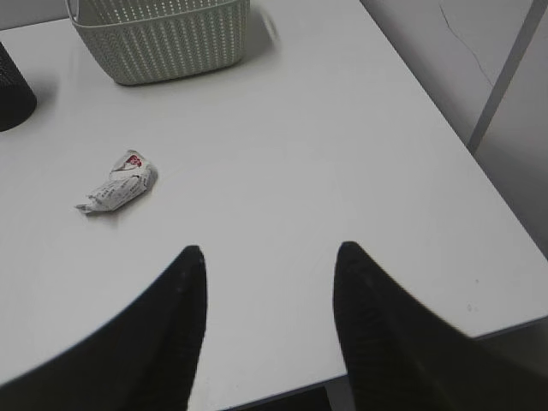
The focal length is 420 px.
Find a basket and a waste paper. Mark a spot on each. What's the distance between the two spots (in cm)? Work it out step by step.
Basket: at (163, 38), depth ≈ 45.0 cm
Waste paper: at (116, 184), depth ≈ 38.2 cm
Gap in the image plane ≈ 15.8 cm
Depth gap = 45.0 − 38.2 = 6.8 cm
Distance = √(gap in the image plane² + depth gap²) = √(15.8² + 6.8²) = 17.2 cm
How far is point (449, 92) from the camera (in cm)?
47.3
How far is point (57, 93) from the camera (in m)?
0.502
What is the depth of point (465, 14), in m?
0.425
